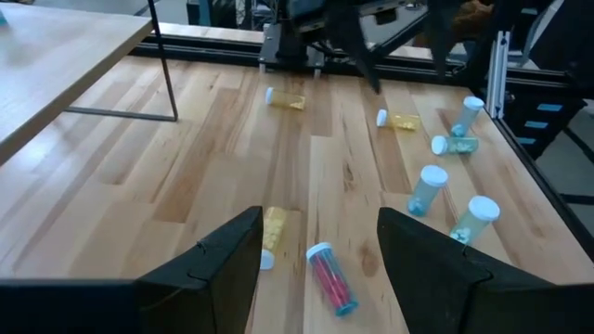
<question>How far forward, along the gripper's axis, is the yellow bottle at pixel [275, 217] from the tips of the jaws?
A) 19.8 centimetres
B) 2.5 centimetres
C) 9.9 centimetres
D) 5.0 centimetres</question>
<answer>A) 19.8 centimetres</answer>
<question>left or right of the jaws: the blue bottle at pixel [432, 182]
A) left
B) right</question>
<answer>B) right</answer>
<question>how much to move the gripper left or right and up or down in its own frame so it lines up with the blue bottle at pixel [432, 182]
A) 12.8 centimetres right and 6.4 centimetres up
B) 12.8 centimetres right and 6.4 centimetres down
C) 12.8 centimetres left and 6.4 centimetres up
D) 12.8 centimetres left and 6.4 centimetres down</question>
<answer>B) 12.8 centimetres right and 6.4 centimetres down</answer>
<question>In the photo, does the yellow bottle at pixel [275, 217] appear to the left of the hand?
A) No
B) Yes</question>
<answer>B) Yes</answer>
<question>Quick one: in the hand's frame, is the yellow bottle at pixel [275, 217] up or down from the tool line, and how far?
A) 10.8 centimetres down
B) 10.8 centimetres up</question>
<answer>A) 10.8 centimetres down</answer>
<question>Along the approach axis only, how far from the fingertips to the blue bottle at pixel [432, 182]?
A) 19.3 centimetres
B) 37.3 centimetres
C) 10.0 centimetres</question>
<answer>A) 19.3 centimetres</answer>
